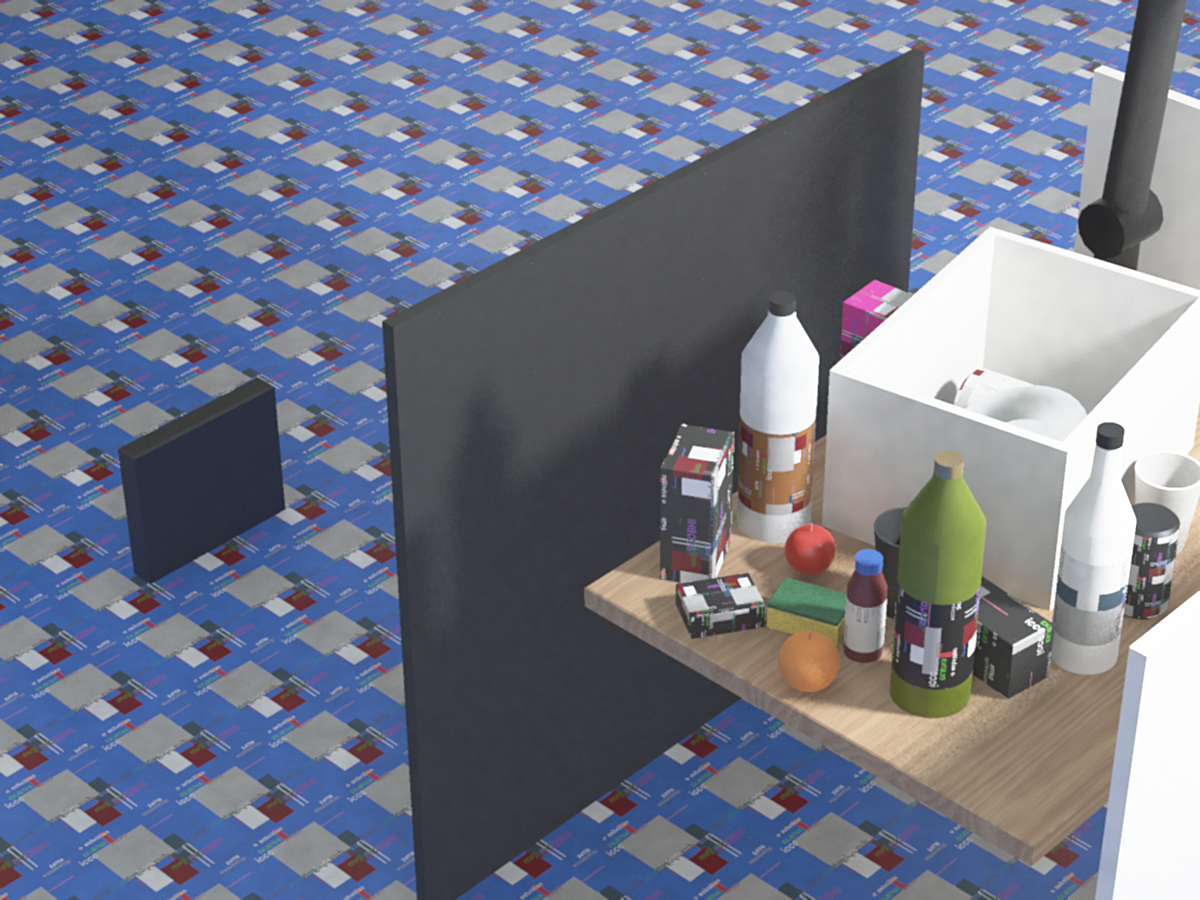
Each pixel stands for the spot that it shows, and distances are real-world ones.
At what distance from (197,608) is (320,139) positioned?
1.61 m

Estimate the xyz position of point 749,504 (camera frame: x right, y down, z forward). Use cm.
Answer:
(17.6, 6.4, 311.8)

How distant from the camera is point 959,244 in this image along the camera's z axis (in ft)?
16.95

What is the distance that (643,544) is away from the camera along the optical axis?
366.5 centimetres

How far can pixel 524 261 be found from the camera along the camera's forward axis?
323.1 centimetres

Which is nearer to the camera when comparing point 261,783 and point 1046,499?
point 1046,499

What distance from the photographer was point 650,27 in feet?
19.65

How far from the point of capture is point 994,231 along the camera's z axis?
10.835 ft

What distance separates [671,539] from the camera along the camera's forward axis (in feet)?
9.97

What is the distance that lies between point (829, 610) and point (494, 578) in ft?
2.02

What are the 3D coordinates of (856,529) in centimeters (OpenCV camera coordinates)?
(30.4, 9.4, 313.3)

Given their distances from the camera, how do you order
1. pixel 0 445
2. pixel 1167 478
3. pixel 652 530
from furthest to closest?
pixel 0 445 → pixel 652 530 → pixel 1167 478

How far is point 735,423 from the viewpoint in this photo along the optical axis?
371.6 centimetres

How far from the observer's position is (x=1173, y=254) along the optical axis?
351.4 cm

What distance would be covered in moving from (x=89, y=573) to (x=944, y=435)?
180.1 cm

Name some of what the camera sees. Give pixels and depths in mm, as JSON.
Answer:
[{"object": "bottle", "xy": [938, 594], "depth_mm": 2772}, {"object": "cup", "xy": [1170, 485], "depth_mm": 3121}]

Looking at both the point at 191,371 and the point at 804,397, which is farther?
the point at 191,371

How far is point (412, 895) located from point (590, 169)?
2.14 meters
